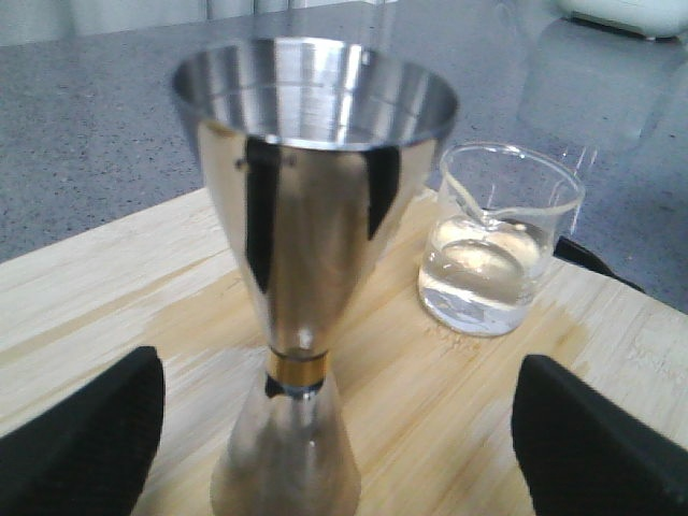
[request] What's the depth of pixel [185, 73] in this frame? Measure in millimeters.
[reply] That's 93 millimeters.
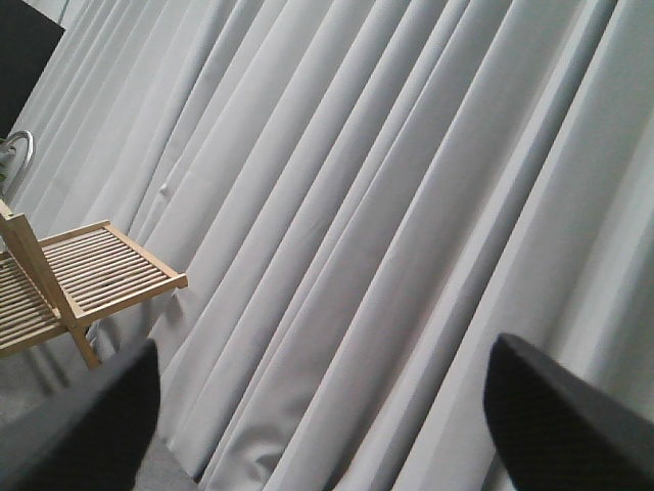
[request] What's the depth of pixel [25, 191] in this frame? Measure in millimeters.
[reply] That's 1784 millimeters.
